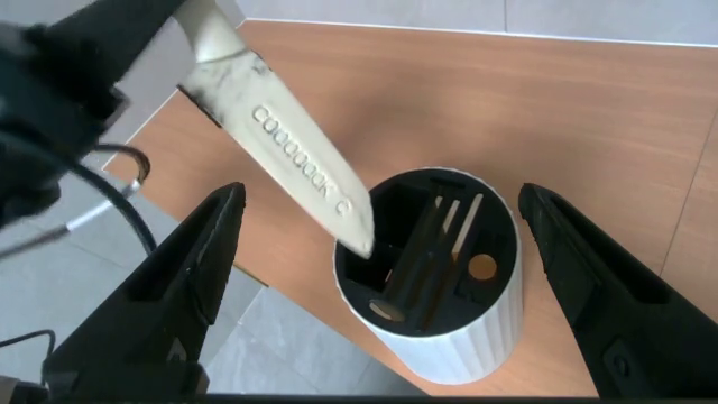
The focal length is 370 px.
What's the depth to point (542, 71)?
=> ~62.3 cm
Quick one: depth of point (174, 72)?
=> ~101.2 cm
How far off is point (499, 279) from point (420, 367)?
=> ~13.9 cm
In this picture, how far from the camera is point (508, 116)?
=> ~59.4 cm
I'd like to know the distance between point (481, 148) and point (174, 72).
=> ~86.9 cm
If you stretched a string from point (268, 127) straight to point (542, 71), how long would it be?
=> ~57.7 cm
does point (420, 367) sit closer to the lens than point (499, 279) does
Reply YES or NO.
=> NO
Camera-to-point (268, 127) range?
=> ~21.7 cm
